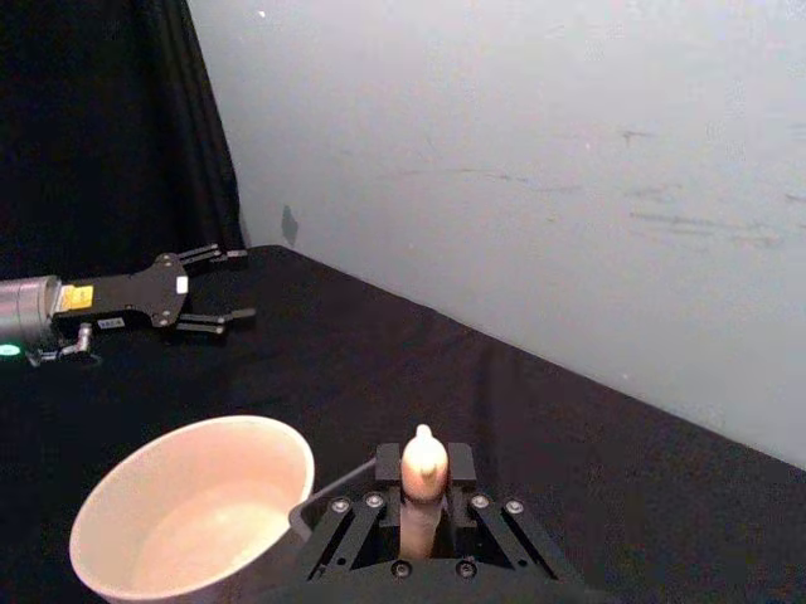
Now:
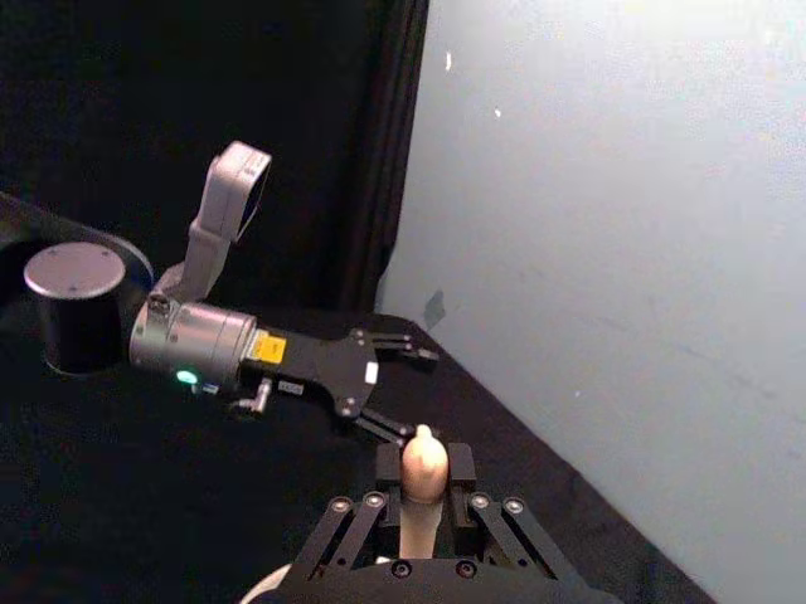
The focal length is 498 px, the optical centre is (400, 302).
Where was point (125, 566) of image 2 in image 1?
[26, 523]
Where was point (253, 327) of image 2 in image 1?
[55, 285]
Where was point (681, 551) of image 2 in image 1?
[514, 333]
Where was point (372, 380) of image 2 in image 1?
[183, 290]
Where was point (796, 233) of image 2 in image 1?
[494, 33]
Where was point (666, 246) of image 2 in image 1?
[420, 84]
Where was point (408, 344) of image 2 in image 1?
[217, 251]
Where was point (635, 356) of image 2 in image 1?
[434, 192]
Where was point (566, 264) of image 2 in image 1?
[362, 135]
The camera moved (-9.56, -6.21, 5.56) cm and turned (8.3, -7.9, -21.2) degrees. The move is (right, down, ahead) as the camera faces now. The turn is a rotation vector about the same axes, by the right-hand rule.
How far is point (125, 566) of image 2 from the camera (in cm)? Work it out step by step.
Same point in image 1: (26, 523)
Lens distortion: small
Corrected for the turn = (26, 523) rotated by (-8.3, 7.9, 21.2) degrees = (44, 450)
Disparity in y = 450 - 566 = -116 px
Pixels from centre = 450 - 302 = 148 px
Depth = (focal length × move down - pixels from centre × move ahead) / disparity = (498 × (-6.21) - 148 × 5.56) / (-116) = (-3092.58 - 822.88) / (-116) = -3915.46 / (-116) = 33.8 cm
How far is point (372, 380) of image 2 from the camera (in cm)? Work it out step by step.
Same point in image 1: (183, 290)
Lens distortion: small
Corrected for the turn = (183, 290) rotated by (-8.3, 7.9, 21.2) degrees = (265, 298)
Disparity in x = 265 - 372 = -107 px
Pixels from centre = 265 - 400 = -135 px
Depth = (focal length × move right - pixels from centre × move ahead) / disparity = (498 × (-9.56) - (-135) × 5.56) / (-107) = (-4760.88 - (-750.6)) / (-107) = -4010.28 / (-107) = 37.5 cm
